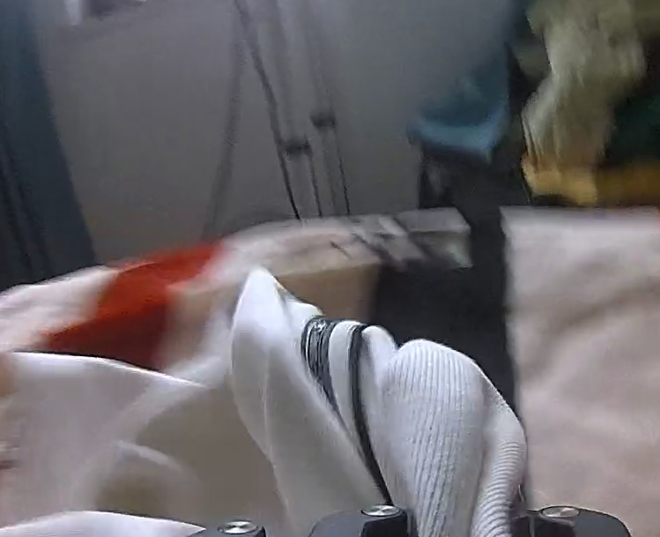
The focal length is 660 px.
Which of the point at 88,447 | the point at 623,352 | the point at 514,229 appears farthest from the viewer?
the point at 514,229

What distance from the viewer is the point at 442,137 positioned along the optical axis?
1257 mm

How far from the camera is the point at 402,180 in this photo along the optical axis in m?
1.576

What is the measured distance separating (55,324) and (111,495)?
7.48 inches

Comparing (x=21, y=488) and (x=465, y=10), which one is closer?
(x=21, y=488)

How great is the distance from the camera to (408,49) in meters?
1.464

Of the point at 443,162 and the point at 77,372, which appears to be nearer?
the point at 77,372

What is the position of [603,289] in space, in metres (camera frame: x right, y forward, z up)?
(0.170, 0.385, -0.012)

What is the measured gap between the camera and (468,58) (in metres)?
1.447

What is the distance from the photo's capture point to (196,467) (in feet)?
0.846

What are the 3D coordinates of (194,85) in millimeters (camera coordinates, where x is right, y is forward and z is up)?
(-354, 1591, 455)

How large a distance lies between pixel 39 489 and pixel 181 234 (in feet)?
4.906

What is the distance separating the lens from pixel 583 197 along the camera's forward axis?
990 millimetres

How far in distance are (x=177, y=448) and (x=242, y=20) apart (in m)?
1.382

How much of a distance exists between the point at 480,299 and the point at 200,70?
4.432 feet

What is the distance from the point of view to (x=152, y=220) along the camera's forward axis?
1744 millimetres

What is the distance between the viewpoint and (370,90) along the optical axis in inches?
59.64

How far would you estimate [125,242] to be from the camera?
70.20 inches

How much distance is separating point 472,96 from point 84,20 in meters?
1.037

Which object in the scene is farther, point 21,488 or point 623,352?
point 623,352

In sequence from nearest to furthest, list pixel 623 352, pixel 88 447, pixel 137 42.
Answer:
pixel 88 447 → pixel 623 352 → pixel 137 42

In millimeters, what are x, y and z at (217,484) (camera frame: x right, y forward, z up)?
(-48, 254, -85)

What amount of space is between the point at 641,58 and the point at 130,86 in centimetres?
122.4
